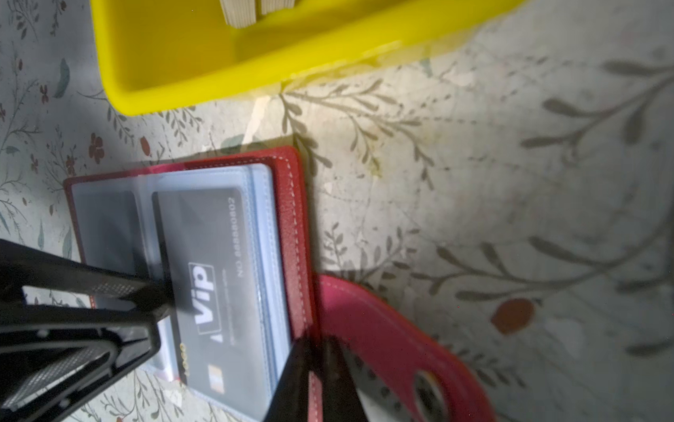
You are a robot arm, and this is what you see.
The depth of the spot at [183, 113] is 11.0 centimetres.
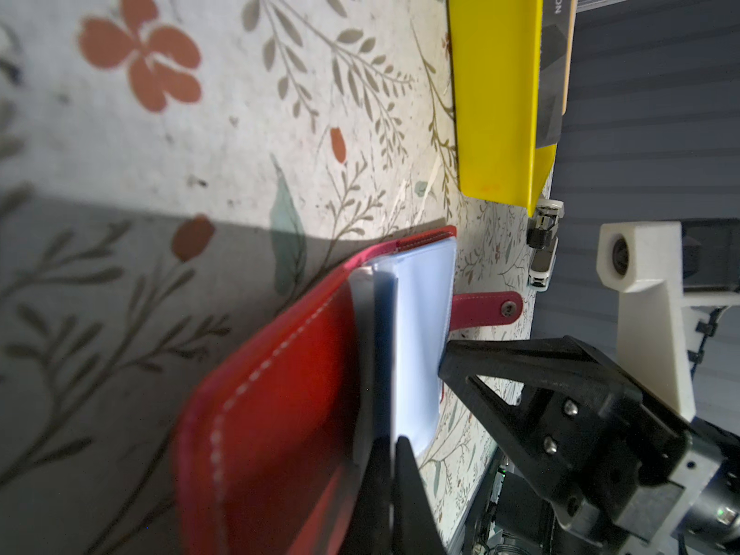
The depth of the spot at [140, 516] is 6.3 centimetres.
